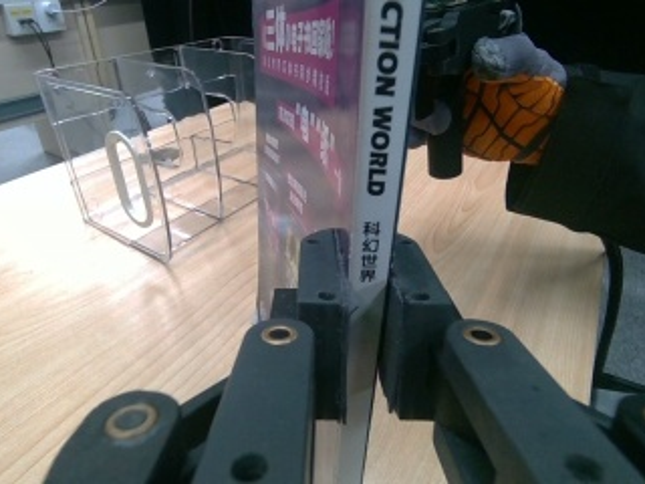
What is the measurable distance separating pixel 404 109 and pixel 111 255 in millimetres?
381

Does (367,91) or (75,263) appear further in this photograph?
(75,263)

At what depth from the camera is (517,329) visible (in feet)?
1.08

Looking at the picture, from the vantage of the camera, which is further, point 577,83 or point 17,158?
point 17,158

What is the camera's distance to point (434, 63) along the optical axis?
8.75 inches

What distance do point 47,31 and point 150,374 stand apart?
158.1cm

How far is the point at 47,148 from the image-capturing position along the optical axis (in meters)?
2.05

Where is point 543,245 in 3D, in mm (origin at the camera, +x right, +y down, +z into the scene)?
(214, 3, 429)

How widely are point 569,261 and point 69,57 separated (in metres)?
1.69

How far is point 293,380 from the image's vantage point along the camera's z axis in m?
0.06

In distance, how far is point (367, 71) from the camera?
62 mm

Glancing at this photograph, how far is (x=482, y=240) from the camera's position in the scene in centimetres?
42.9

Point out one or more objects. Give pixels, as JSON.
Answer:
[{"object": "magazine", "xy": [327, 152]}]

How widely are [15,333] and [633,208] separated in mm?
452

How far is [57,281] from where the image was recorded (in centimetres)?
35.4

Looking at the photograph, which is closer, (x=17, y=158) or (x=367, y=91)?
(x=367, y=91)

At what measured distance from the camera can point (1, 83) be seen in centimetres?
135.8

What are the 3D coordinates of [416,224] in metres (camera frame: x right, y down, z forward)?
(0.095, -0.018, 0.450)
